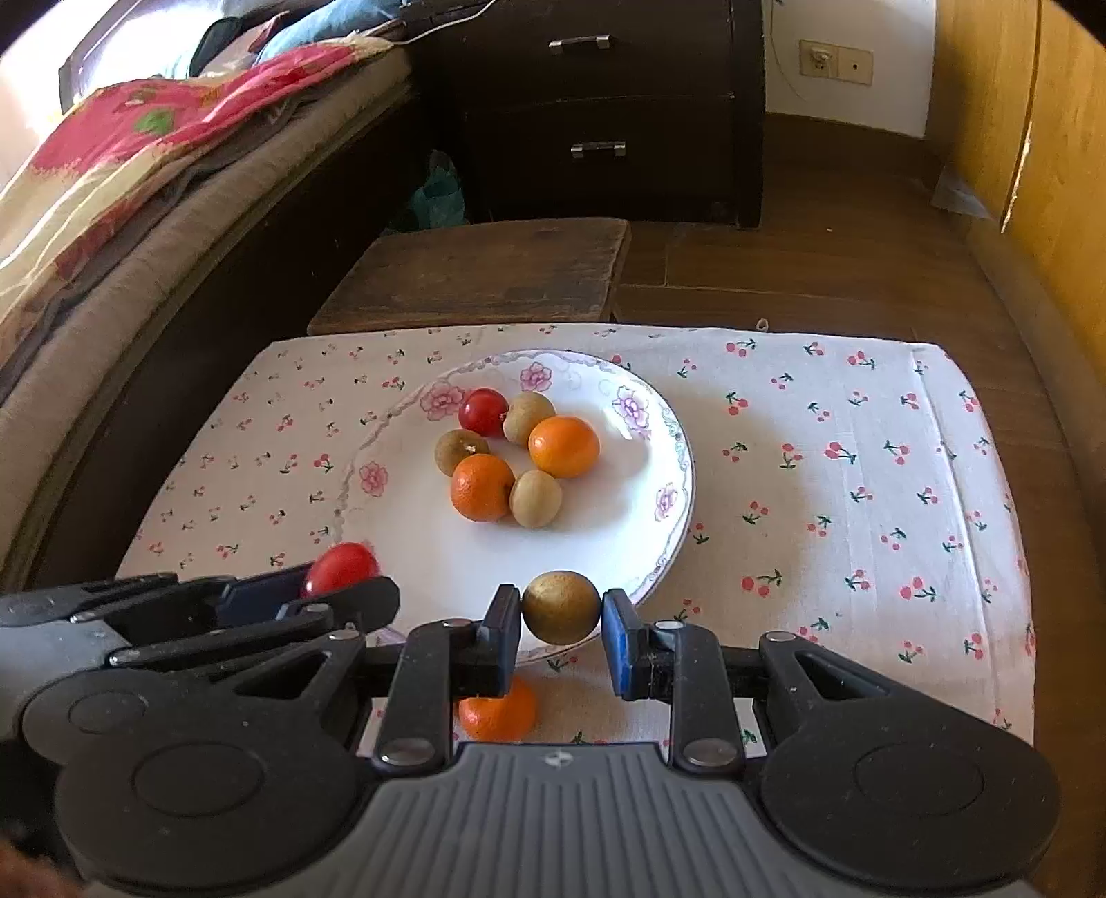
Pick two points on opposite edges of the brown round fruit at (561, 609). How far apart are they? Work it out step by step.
True size ~ 2.1 cm
Edges: (561, 570), (561, 645)
Apparent size = 645 - 570 = 75 px
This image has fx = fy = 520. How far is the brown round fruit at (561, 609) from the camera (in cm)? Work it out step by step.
Distance from the camera = focal length * true size / apparent size = 520 * 2.1 / 75 = 14.6 cm
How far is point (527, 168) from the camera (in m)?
0.793
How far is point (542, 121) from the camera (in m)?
0.711
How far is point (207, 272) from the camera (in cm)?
41.1
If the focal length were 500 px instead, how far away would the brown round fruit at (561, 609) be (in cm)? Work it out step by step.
Distance from the camera = focal length * true size / apparent size = 500 * 2.1 / 75 = 14.0 cm
